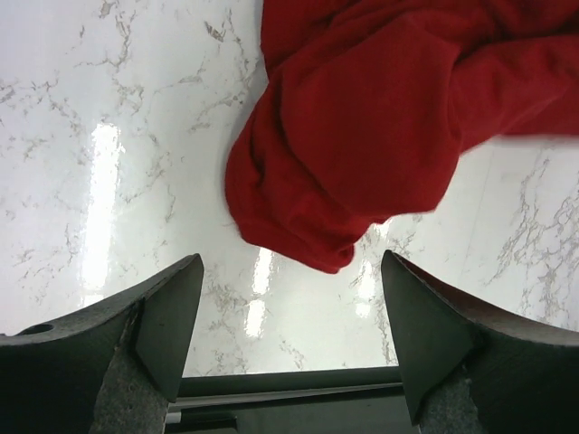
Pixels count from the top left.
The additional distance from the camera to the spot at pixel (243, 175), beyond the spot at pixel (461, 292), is 16.7 centimetres.
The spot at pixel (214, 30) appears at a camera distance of 25.7 centimetres.
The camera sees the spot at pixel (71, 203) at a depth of 25.0 centimetres.
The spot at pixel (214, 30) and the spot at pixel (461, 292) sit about 24.7 centimetres from each other.
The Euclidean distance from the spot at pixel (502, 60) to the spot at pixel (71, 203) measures 31.7 centimetres.
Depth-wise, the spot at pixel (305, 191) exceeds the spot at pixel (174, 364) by 15.2 centimetres.
